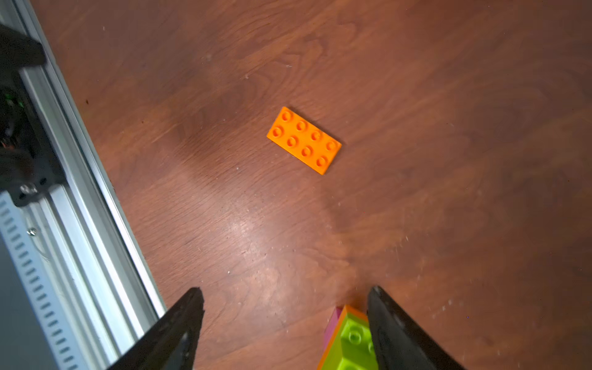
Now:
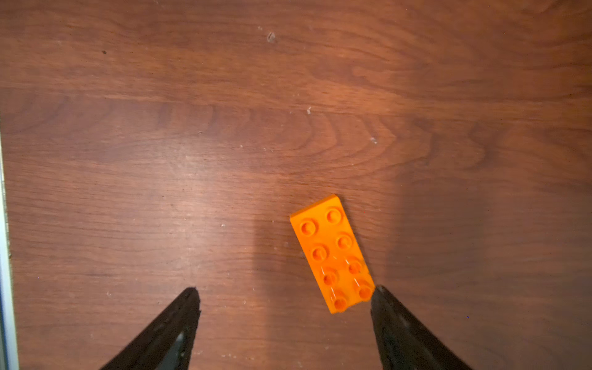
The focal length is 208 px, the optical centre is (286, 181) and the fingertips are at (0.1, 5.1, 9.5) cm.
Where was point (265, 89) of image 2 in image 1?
[221, 83]
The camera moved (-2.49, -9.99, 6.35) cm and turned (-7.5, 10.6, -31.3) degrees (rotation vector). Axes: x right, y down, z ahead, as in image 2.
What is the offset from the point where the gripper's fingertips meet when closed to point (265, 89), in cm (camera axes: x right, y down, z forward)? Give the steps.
Same point in image 1: (221, 83)
Lens distortion: small
With the camera's turn undone = (221, 83) rotated by (7.5, -10.6, 31.3) degrees = (249, 8)
Disparity in y = 8 - 89 = -81 px
Pixels from centre = 8 - 181 = -173 px
Depth = (focal length * move down - pixels from centre * move ahead) / disparity = (208 * (-9.99) - (-173) * 6.35) / (-81) = (-2077.92 - (-1098.55)) / (-81) = -979.37 / (-81) = 12.1 cm
Right of the camera ~ -1.2 cm
Down from the camera ~ -4.9 cm
From the fingertips = (right, down, depth) - fingertips = (-1.2, -4.9, 12.1) - (0.1, 5.1, 9.5) = (-1.3, -10.0, 2.6) cm
If I closed now, would that point be between the fingertips? no
